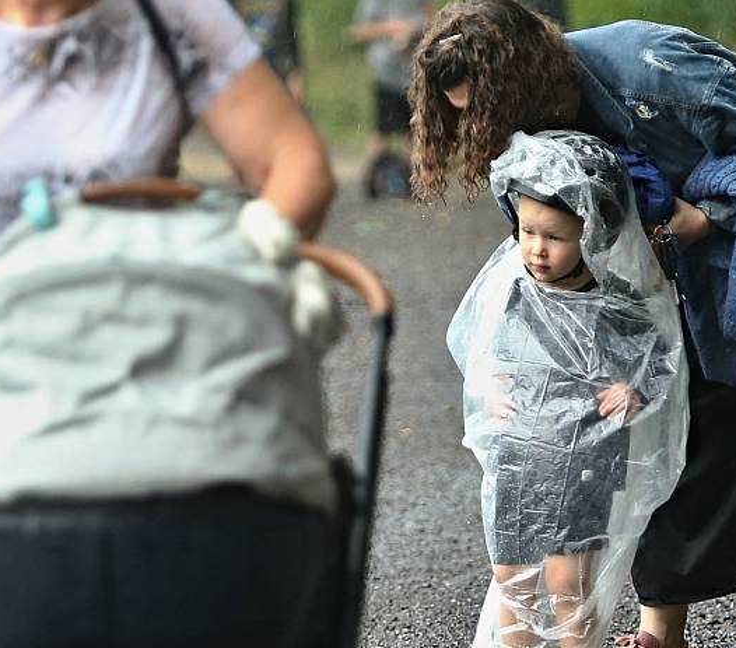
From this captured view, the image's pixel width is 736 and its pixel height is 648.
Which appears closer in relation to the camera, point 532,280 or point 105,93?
point 105,93

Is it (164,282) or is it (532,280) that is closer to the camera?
(164,282)

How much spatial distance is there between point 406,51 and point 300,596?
82.5ft

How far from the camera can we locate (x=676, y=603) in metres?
9.86

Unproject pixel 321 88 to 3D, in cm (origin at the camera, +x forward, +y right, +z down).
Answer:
(6198, -69, -344)

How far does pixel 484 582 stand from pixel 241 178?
19.0 feet

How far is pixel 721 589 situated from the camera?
971 cm

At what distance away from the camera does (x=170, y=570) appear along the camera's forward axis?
5.17m

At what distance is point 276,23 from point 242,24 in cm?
2459

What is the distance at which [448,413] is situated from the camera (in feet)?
57.0

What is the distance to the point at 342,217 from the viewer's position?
30179 mm

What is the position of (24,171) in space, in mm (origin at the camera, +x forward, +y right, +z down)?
(6001, -487, -216)

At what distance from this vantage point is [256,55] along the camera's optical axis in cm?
626

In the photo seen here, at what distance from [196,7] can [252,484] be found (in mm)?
1202

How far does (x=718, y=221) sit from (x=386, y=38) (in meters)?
22.7

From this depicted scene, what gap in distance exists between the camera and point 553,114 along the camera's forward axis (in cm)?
886

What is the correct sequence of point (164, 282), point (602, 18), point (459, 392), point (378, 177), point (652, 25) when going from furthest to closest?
point (602, 18)
point (378, 177)
point (459, 392)
point (652, 25)
point (164, 282)

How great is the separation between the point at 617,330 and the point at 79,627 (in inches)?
162

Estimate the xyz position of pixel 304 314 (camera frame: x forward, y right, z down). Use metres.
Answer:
(5.41, -0.08, -0.01)

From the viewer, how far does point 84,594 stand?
5.17 meters

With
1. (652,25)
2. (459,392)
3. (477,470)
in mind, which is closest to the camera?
(652,25)

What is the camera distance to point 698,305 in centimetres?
939
